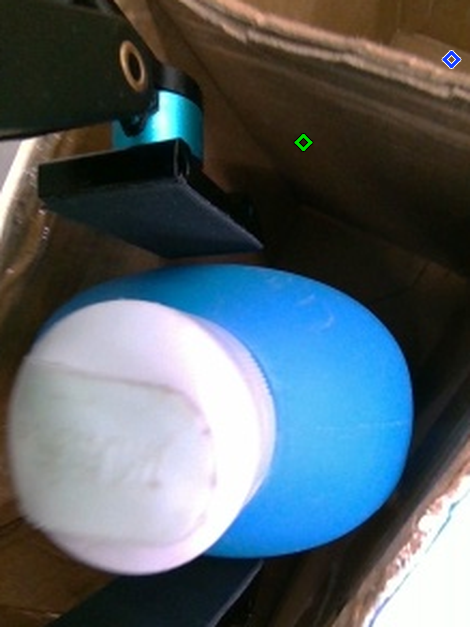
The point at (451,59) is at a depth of 22.4 cm.
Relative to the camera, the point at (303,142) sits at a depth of 13.8 cm.
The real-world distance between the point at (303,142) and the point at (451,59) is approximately 13.5 cm.
